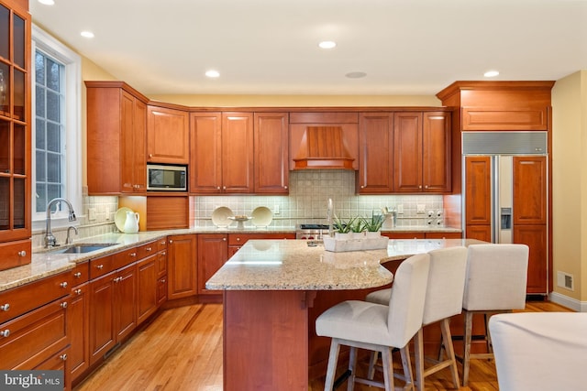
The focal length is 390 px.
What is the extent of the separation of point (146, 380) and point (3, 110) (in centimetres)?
193

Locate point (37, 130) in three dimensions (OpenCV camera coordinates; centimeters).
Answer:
(-214, -54, 326)

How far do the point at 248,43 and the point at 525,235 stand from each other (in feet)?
12.7

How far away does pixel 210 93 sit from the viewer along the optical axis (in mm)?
5195

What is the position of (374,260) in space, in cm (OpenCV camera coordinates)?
(50, 40, 241)

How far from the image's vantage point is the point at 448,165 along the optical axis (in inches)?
197

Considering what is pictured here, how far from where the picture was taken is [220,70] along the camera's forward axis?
4254 mm

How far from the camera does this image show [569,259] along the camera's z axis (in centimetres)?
445

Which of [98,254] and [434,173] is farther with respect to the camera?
[434,173]

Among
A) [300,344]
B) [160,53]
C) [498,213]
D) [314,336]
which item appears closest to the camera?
[300,344]

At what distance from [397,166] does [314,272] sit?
332 cm

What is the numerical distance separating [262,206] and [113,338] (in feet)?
8.60

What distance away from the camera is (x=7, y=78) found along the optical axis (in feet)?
7.20

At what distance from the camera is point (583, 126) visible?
4.29m

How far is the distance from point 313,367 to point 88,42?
131 inches

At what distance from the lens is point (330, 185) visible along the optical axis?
5.32 metres

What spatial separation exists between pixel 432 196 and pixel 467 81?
152cm

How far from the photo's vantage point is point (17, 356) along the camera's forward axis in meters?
1.88

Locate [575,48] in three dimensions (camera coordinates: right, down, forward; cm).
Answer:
(267, -139, 369)

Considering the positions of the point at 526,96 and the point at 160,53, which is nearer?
the point at 160,53

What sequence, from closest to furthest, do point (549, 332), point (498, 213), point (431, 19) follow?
1. point (549, 332)
2. point (431, 19)
3. point (498, 213)

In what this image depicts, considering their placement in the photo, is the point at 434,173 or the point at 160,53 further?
the point at 434,173

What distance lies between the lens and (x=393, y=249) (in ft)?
9.37
